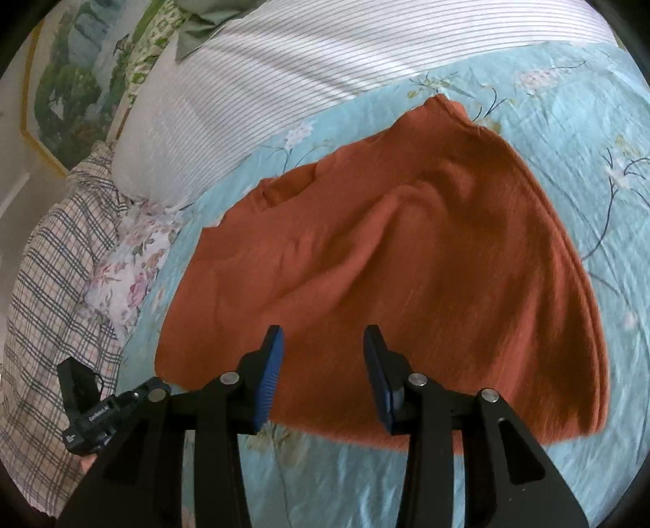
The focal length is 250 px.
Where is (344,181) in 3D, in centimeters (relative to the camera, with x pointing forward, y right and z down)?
(25.8, 2.4, -9.3)

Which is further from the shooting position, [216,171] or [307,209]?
[216,171]

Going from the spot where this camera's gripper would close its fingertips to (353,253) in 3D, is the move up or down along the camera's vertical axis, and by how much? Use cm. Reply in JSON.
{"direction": "up", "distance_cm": 4.8}

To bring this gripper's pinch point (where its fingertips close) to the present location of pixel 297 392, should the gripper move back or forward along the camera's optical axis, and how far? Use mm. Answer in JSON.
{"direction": "forward", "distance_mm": 37}

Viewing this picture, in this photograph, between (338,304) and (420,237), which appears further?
(338,304)

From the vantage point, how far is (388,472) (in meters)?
0.097

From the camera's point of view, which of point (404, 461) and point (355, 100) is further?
point (355, 100)

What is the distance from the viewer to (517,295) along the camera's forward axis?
0.313ft

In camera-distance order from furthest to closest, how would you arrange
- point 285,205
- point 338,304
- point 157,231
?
point 157,231
point 285,205
point 338,304

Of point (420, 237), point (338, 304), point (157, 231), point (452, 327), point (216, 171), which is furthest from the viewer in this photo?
point (157, 231)

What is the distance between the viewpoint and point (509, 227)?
11.4 centimetres

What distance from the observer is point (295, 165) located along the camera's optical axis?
0.370 m

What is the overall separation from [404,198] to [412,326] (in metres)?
0.106

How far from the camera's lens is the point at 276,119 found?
1.393 ft

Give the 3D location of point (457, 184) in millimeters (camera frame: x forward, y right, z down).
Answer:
(157, 99, -61)

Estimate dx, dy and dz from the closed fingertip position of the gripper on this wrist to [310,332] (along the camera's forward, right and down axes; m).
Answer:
(0.060, -0.011, 0.013)

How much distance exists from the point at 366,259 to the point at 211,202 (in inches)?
19.10

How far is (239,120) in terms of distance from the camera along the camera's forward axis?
0.430 m

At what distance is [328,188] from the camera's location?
0.880 feet

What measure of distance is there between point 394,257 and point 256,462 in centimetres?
20.9

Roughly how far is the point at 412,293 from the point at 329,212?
0.454 feet

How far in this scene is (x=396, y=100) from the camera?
292 millimetres

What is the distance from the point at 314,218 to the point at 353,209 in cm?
4.7

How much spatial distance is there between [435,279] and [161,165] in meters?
0.699

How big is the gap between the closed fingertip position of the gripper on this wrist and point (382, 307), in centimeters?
4.9

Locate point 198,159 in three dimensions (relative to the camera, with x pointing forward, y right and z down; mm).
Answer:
(516, -301, -266)

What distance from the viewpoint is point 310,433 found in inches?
5.80
